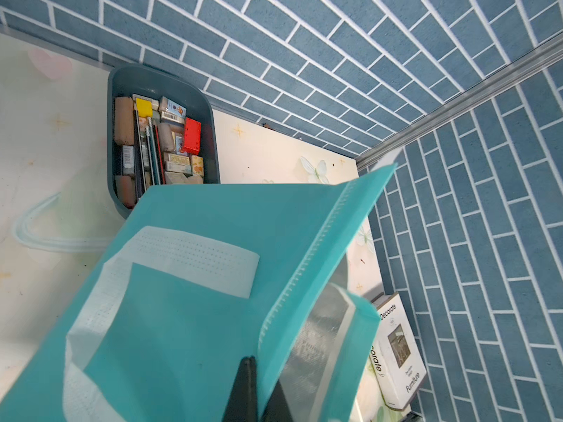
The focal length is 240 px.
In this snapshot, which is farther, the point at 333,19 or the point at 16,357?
the point at 333,19

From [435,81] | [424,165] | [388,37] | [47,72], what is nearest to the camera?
[47,72]

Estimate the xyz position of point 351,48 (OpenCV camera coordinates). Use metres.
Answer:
(0.130, -0.290, 0.491)

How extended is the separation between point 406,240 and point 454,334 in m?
0.25

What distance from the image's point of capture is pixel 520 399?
0.56 metres

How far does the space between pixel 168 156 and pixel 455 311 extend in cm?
77.6

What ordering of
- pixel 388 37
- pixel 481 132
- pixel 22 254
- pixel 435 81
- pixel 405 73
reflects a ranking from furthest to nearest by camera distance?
pixel 481 132 > pixel 435 81 > pixel 405 73 > pixel 388 37 > pixel 22 254

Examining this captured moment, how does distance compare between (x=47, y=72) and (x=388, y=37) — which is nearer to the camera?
(x=47, y=72)

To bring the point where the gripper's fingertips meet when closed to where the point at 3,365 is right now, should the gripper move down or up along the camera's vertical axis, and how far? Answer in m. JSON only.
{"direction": "down", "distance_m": 0.106}

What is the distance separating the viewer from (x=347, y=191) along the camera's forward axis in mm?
111

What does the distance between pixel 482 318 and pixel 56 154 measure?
36.50 inches

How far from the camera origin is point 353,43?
1.579 ft

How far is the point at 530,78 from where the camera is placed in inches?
24.36

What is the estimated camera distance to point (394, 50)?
0.51m

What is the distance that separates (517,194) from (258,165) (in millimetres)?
598

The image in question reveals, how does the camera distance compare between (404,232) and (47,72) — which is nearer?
(47,72)

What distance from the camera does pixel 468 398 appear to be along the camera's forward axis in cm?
61.6

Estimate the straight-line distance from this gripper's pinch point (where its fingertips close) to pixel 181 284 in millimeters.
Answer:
69

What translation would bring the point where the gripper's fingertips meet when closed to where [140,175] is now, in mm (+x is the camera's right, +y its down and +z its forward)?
(-214, -108, 264)

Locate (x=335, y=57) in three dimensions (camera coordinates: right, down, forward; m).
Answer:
(0.102, -0.282, 0.501)

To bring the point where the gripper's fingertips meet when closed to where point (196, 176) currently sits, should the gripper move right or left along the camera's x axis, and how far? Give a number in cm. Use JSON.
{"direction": "left", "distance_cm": 14.1}

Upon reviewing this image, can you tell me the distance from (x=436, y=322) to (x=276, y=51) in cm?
74.6

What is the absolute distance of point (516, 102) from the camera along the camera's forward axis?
63.0cm

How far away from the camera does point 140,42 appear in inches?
15.65

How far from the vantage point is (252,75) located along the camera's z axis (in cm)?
50.0

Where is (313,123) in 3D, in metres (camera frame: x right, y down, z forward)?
(0.082, -0.220, 0.675)

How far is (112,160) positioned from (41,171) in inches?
3.83
